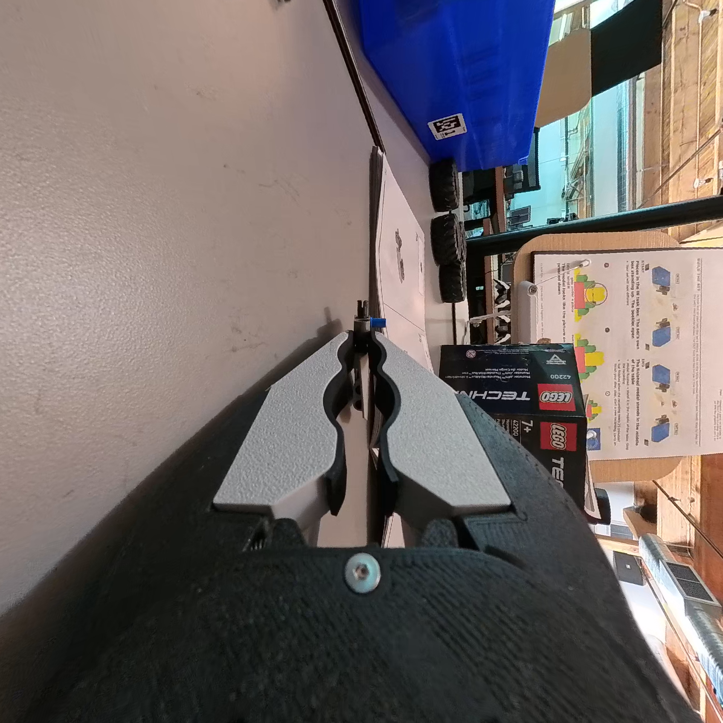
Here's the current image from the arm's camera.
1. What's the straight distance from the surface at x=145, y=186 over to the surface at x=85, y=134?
1.3 centimetres.
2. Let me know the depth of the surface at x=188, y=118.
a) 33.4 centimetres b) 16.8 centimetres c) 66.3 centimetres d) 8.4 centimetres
d
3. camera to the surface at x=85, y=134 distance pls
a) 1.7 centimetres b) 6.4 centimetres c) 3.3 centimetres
b
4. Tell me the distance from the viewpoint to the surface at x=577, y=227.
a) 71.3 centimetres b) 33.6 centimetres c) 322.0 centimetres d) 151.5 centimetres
a
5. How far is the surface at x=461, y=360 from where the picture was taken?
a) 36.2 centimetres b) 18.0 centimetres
a
